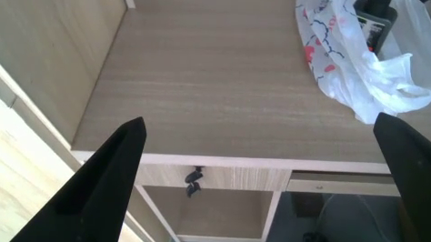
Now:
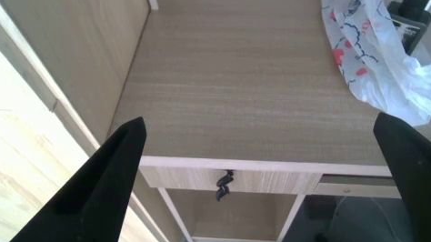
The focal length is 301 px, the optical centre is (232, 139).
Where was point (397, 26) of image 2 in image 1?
[363, 23]
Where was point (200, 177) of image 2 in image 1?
[171, 174]
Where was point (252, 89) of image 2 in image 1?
[223, 86]
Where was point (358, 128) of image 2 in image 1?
[325, 124]
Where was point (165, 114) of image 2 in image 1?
[135, 111]
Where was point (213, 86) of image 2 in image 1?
[184, 84]
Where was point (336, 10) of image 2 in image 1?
[308, 8]
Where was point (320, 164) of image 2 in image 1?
[288, 160]
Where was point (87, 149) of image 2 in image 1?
[53, 145]
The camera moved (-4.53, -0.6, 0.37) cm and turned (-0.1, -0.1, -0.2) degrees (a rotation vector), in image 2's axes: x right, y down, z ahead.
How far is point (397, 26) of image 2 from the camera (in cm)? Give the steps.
In image 1: (363, 23)
Lens distortion: small
Corrected for the turn = (363, 23) rotated by (0.1, 0.1, 0.2) degrees = (364, 23)
Parallax in x = 364 - 397 = -33 px
Pixels from centre = 364 - 232 = 132 px
Depth = (focal length × move right - pixels from centre × move ahead) / parallax = (301 × (-4.53) - 132 × 0.37) / (-33) = (-1363.53 - 48.84) / (-33) = -1412.37 / (-33) = 42.8 cm
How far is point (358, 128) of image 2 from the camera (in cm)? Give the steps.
In image 1: (325, 124)
Lens distortion: small
Corrected for the turn = (325, 124) rotated by (0.1, 0.1, 0.2) degrees = (326, 124)
Parallax in x = 326 - 358 = -32 px
Pixels from centre = 326 - 232 = 94 px
Depth = (focal length × move right - pixels from centre × move ahead) / parallax = (301 × (-4.53) - 94 × 0.37) / (-32) = (-1363.53 - 34.78) / (-32) = -1398.31 / (-32) = 43.7 cm
